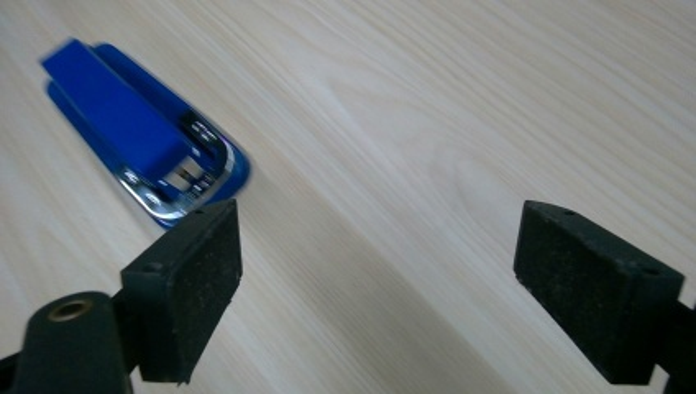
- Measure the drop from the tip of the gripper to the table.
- 7.5 centimetres.
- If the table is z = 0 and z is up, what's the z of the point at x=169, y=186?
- 1.9 centimetres.
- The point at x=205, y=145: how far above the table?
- 1.7 centimetres.
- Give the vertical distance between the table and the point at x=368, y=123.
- 0.0 centimetres.
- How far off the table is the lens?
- 18.3 centimetres.
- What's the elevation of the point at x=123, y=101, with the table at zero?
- 4.0 centimetres.
